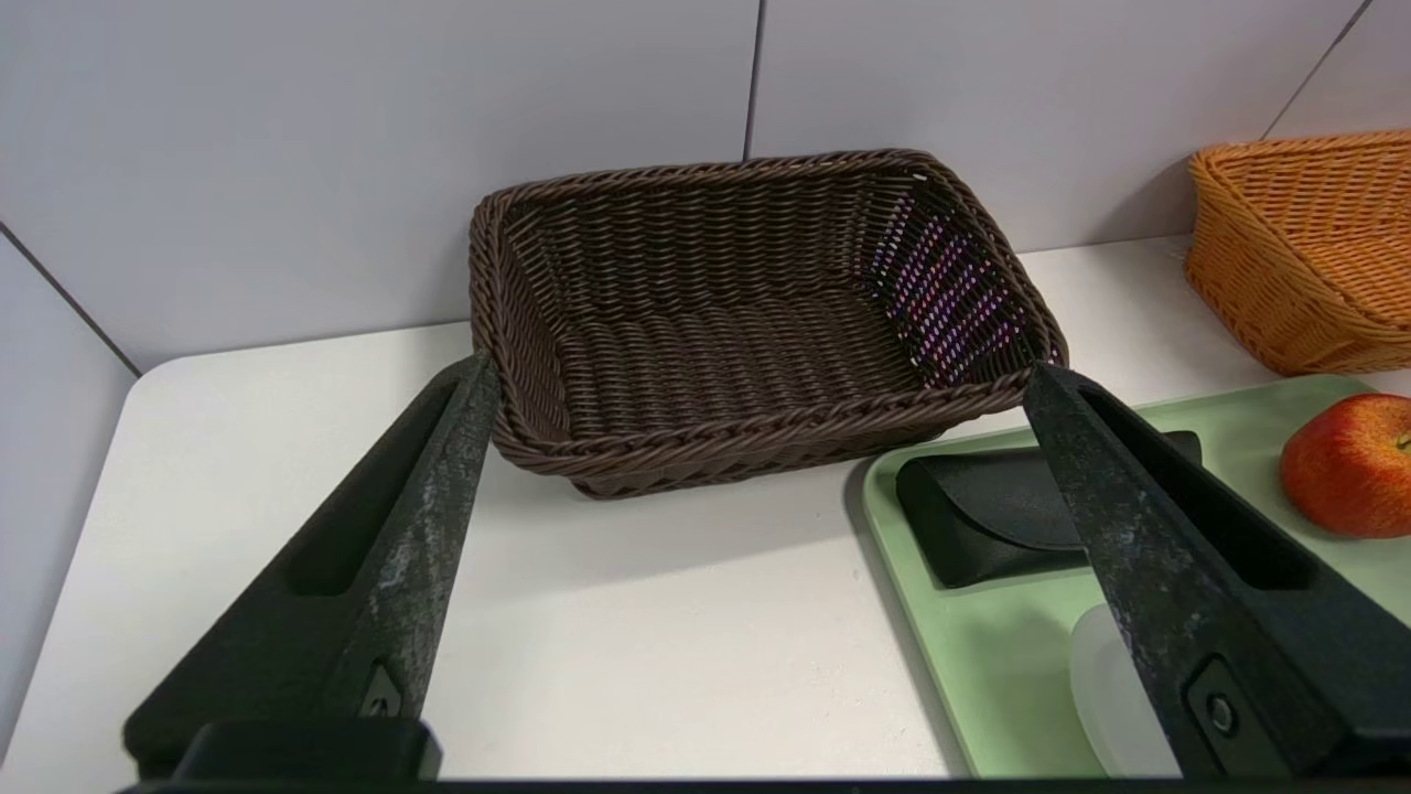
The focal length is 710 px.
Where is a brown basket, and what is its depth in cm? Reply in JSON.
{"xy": [752, 318], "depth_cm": 49.1}
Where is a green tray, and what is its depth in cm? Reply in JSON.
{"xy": [992, 626], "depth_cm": 37.3}
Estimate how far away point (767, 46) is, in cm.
38.7
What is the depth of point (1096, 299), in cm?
53.9
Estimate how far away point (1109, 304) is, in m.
0.536
